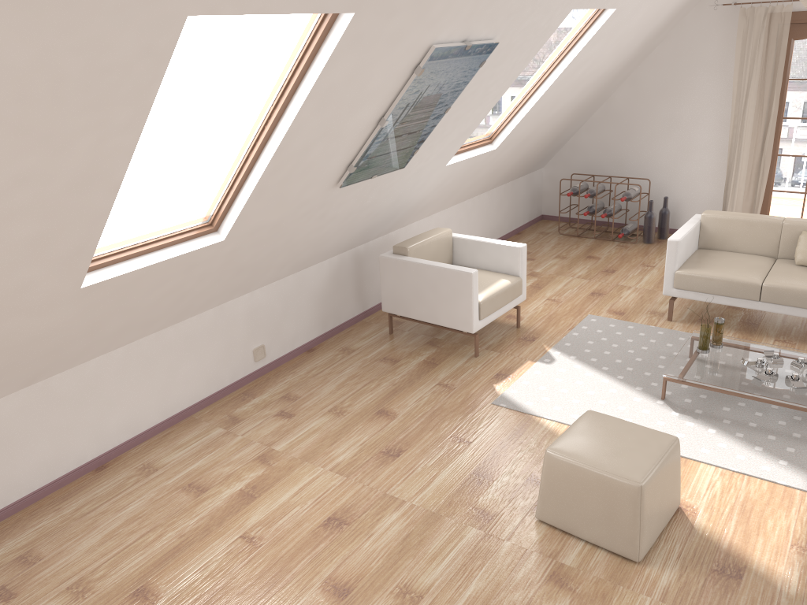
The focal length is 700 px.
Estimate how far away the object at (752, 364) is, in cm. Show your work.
Endpoints: (741, 363), (767, 363)
Actual size: about 15.4 cm
Apparent size = 767 - 741 = 26 px
Distance from the camera = focal length * actual size / apparent size = 700 * 15.4 / 26 = 414.6 cm
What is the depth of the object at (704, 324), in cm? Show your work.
Endpoints: (706, 302), (706, 352)
Actual size: about 30.1 cm
Apparent size = 352 - 302 = 50 px
Distance from the camera = focal length * actual size / apparent size = 700 * 30.1 / 50 = 421.4 cm
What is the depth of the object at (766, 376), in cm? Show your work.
Endpoints: (755, 374), (777, 379)
Actual size: about 13.1 cm
Apparent size = sqrt((777 - 755)^2 + (379 - 374)^2) = 23 px
Distance from the camera = focal length * actual size / apparent size = 700 * 13.1 / 23 = 398.7 cm
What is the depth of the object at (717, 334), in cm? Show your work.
Endpoints: (719, 317), (716, 347)
Actual size: about 19.2 cm
Apparent size = sqrt((719 - 716)^2 + (347 - 317)^2) = 30 px
Distance from the camera = focal length * actual size / apparent size = 700 * 19.2 / 30 = 448.0 cm
